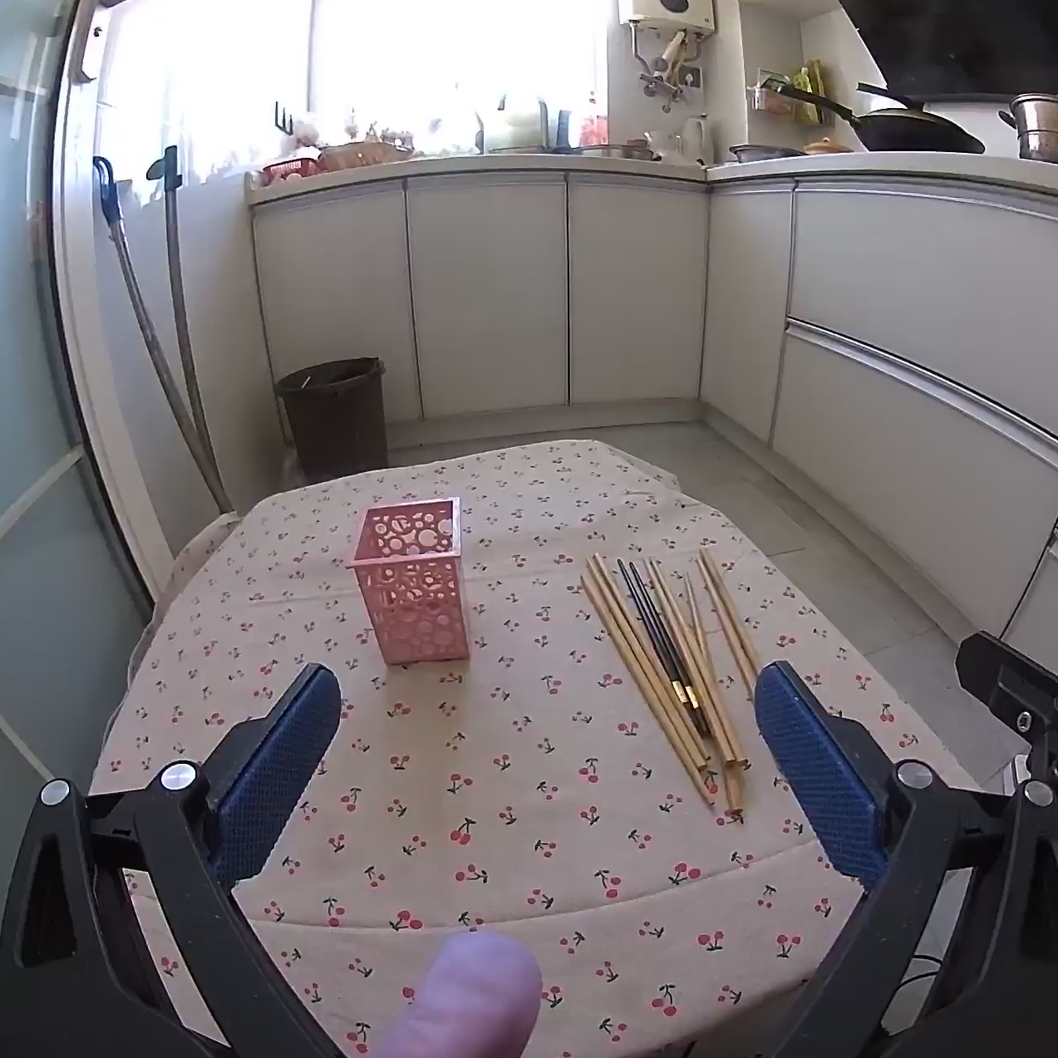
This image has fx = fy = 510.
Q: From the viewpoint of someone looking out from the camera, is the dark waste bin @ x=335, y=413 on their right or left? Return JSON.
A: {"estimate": "left"}
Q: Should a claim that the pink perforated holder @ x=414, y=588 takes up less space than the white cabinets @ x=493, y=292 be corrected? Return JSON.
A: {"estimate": "no"}
